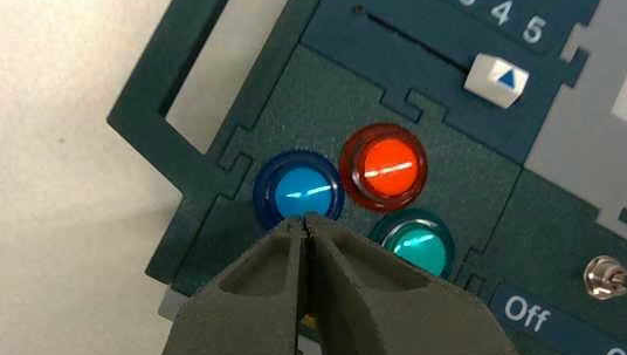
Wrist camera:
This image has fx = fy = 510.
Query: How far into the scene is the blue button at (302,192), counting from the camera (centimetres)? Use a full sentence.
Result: The range from the camera to the blue button at (302,192) is 17.7 centimetres.
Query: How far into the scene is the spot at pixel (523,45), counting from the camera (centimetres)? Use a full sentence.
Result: The range from the camera to the spot at pixel (523,45) is 20.2 centimetres.
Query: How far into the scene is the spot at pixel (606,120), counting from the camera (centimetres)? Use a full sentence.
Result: The range from the camera to the spot at pixel (606,120) is 21.0 centimetres.
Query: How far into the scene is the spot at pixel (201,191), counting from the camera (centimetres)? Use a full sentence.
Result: The range from the camera to the spot at pixel (201,191) is 17.8 centimetres.
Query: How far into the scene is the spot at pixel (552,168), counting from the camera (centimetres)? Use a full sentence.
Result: The range from the camera to the spot at pixel (552,168) is 20.5 centimetres.
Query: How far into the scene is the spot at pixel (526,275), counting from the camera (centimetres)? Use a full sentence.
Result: The range from the camera to the spot at pixel (526,275) is 20.4 centimetres.
